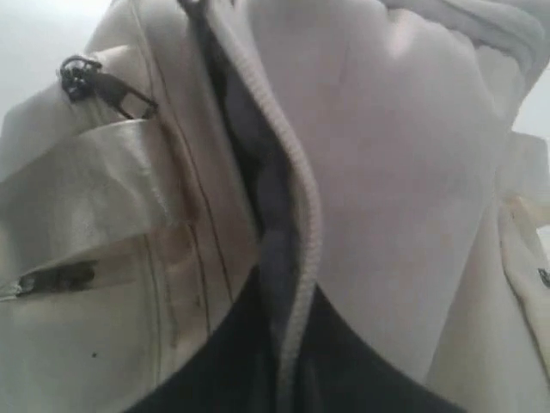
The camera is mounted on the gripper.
Work out whether the spot at (331, 360) or the spot at (32, 39) is the more distant one. Reply in plain English.
My answer is the spot at (32, 39).
How far from the camera would you say the spot at (269, 332) is? Reply in plain English.
It's 0.085 m away.
Using depth, how far is the spot at (331, 360) from the spot at (544, 88)? Reply in plain English.
approx 0.563 m
From the camera's point of view, is the spot at (322, 342) or the spot at (544, 88) farther away? Reply in plain English.
The spot at (544, 88).
how far away is the spot at (242, 366) from the spot at (32, 39)
Reply in plain English.
About 0.377 m.
Compute the depth of the spot at (229, 379) in camera coordinates. Reply in plain English.
It's 0.068 m away.
